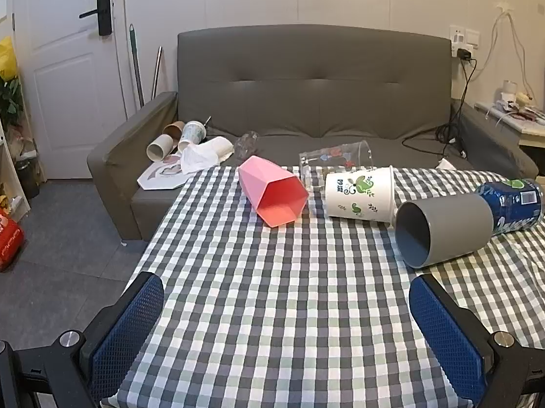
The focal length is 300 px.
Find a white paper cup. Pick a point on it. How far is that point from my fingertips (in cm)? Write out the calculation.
Where the fingertips would meet: pixel (285, 268), depth ≈ 13.1 cm
White paper cup: pixel (360, 194), depth ≈ 33.8 cm
Forward = object depth - fingertip depth = 33.8 - 13.1 = 20.7 cm
Right of the fingertips ≈ 8.6 cm
Down from the fingertips ≈ -3.0 cm
Total distance = sqrt(forward^2 + right^2 + down^2) = sqrt(20.7^2 + 8.6^2 + (-3.0)^2) = 22.6 cm
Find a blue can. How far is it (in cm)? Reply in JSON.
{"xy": [517, 202], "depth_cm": 29.9}
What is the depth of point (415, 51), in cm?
105.5
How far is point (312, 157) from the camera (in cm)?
40.8
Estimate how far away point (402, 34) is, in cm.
104.5
